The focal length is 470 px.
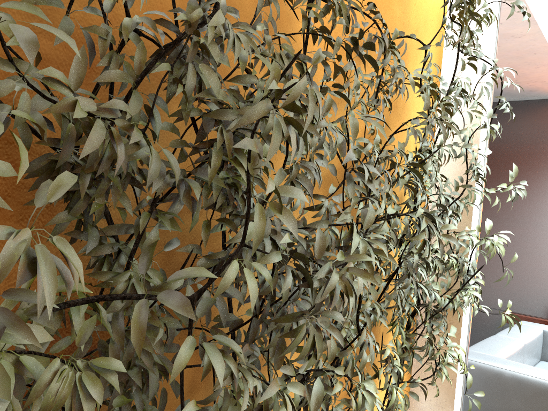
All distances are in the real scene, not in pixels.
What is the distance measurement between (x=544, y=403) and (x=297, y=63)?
2.52 meters

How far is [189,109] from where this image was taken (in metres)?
1.01

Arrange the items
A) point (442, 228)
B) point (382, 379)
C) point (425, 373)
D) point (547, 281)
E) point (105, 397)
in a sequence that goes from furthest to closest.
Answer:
point (547, 281) > point (425, 373) > point (382, 379) > point (442, 228) > point (105, 397)

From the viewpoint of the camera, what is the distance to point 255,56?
1.11 meters

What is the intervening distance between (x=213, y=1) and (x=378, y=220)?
31.1 inches

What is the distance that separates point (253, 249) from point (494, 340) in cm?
333

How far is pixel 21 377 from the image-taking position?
67cm

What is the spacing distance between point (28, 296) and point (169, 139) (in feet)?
2.46

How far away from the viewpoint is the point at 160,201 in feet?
3.39

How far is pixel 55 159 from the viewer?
870 millimetres

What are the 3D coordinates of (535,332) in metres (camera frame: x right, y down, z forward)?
(2.22, 1.08, 4.03)

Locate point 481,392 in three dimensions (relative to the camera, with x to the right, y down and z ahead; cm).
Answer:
(100, 90, 228)

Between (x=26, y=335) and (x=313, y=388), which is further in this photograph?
(x=313, y=388)

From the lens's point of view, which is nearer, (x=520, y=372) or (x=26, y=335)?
(x=26, y=335)

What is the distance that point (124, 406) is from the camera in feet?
3.35

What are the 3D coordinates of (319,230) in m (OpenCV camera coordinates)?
(0.10, 0.05, 1.02)

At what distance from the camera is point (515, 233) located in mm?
5335

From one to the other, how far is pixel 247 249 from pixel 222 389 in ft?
1.03

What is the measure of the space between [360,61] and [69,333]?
5.10 ft

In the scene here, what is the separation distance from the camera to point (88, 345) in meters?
0.96

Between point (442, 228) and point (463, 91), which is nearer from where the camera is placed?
point (442, 228)

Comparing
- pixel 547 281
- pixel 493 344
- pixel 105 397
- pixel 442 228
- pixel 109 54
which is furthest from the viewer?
pixel 547 281

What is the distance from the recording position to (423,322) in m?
2.13
